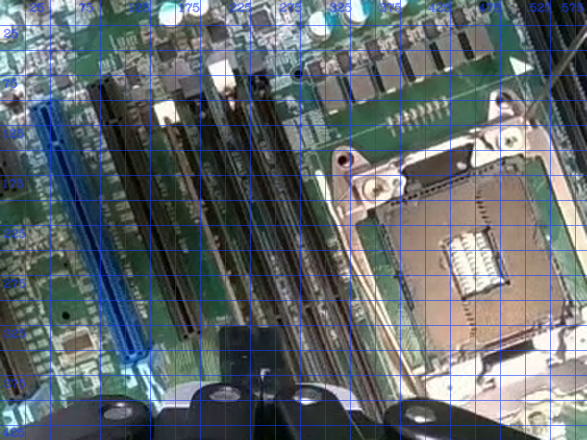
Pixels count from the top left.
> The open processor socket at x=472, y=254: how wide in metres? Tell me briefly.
About 0.078 metres across.
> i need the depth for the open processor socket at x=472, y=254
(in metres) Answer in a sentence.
The camera is 0.220 metres from the open processor socket at x=472, y=254.
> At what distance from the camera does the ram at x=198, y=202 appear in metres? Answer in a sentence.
Its depth is about 0.220 metres.
